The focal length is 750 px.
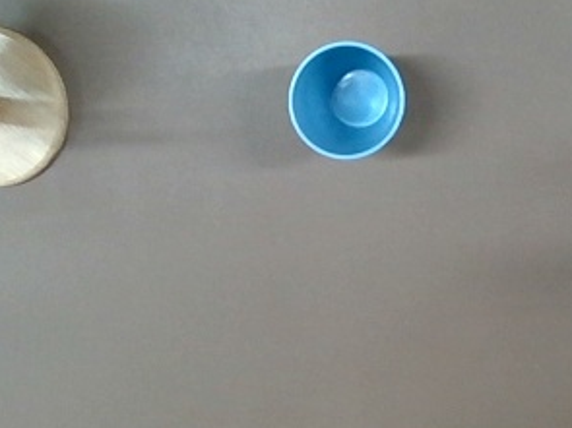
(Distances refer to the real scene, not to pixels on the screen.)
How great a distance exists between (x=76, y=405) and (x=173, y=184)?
0.220 m

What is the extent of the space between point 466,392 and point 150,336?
0.277 meters

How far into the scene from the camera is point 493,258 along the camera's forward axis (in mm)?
608

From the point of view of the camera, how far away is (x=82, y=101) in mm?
647

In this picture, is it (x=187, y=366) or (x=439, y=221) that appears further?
(x=187, y=366)

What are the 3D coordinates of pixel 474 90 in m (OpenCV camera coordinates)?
(0.151, -0.100, 0.587)

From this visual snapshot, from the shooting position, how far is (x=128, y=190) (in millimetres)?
654

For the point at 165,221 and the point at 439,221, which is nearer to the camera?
the point at 439,221

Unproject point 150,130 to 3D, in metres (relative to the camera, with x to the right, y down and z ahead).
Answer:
(-0.109, -0.069, 0.641)

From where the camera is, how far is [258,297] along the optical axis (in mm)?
650

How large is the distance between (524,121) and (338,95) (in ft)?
0.495

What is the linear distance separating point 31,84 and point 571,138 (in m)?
0.436

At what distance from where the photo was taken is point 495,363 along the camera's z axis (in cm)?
62.3

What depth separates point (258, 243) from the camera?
0.642 m

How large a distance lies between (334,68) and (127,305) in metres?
0.275

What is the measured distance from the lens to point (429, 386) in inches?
25.11

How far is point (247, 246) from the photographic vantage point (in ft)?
2.114

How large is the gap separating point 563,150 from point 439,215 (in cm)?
11.4

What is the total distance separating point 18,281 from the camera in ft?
2.252

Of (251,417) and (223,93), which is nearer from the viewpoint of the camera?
(223,93)

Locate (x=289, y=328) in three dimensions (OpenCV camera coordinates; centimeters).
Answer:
(0.5, 9.7, 65.0)
